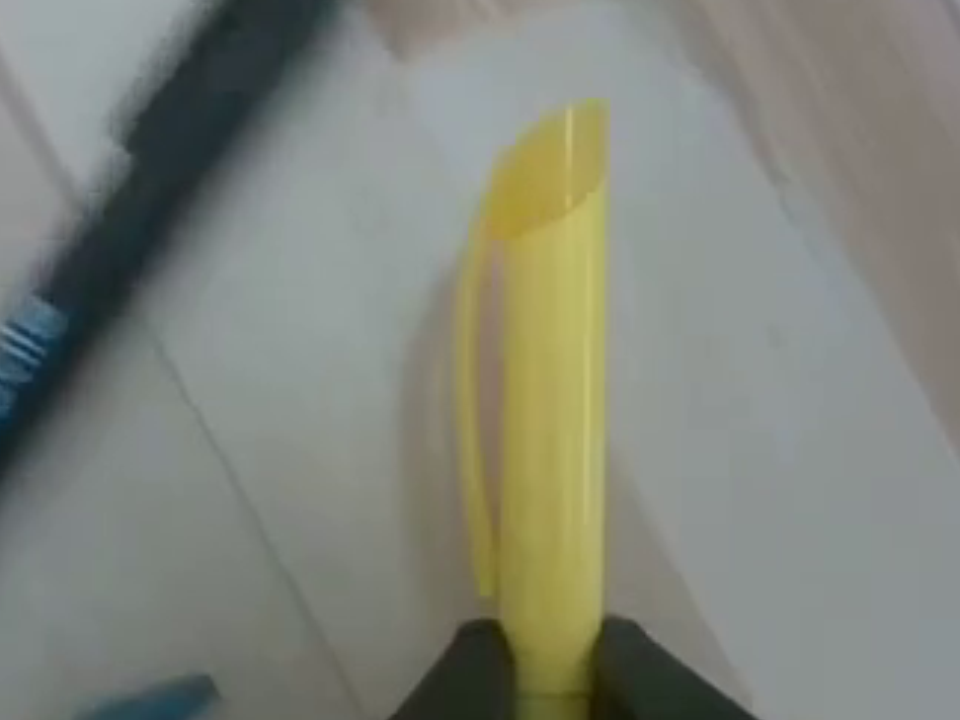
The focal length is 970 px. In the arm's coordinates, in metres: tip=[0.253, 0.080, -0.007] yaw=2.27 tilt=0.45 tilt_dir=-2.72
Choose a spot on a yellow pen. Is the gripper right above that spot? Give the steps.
Yellow pen: pixel (540, 401)
Spot straight below the gripper: (522, 651)
Gap right in the picture ~ -0.002 m
Gap up in the picture ~ 0.028 m
Picture right, in the arm's axes = (cos(yaw), sin(yaw)) = (cos(2.27), sin(2.27)) = (-0.644, 0.765)
Picture up, in the arm's axes = (-sin(yaw), cos(yaw)) = (-0.765, -0.644)
Move = gap right * picture right + gap up * picture up = -0.002 * (-0.644, 0.765) + 0.028 * (-0.765, -0.644) = (-0.020, -0.020) m
Goal = tip + move = (0.253, 0.080) + (-0.020, -0.020) = (0.233, 0.060) m
Length of the move = sqrt((-0.020)**2 + (-0.020)**2) = 0.028 m
Lined up (within 0.02 m)? 0.028 >= 0.02, so no
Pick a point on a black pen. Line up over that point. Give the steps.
Black pen: pixel (4, 401)
Spot straight below the gripper: (522, 651)
Gap right in the picture ~ -0.061 m
Gap up in the picture ~ 0.029 m
Picture right, in the arm's axes = (cos(yaw), sin(yaw)) = (cos(2.27), sin(2.27)) = (-0.644, 0.765)
Picture up, in the arm's axes = (-sin(yaw), cos(yaw)) = (-0.765, -0.644)
Move = gap right * picture right + gap up * picture up = -0.061 * (-0.644, 0.765) + 0.029 * (-0.765, -0.644) = (0.017, -0.065) m
Goal = tip + move = (0.253, 0.080) + (0.017, -0.065) = (0.270, 0.015) m
Length of the move = sqrt(0.017**2 + (-0.065)**2) = 0.067 m
Lined up before moving (within 0.02 m)? 0.067 >= 0.02, so no
